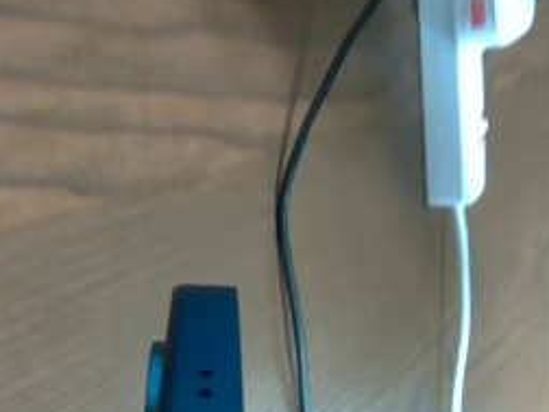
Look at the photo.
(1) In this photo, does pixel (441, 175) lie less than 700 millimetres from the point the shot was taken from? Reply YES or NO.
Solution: YES.
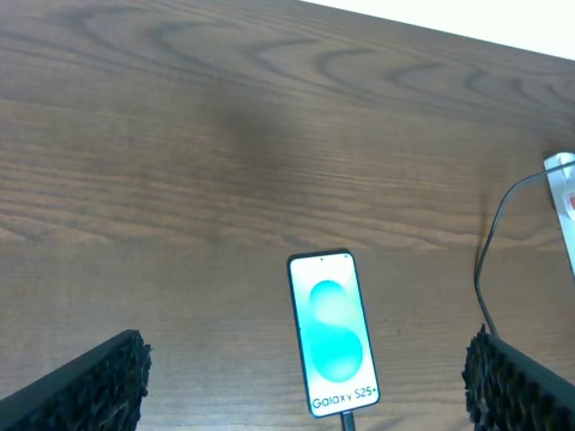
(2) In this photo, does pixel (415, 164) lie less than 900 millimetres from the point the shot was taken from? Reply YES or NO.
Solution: YES.
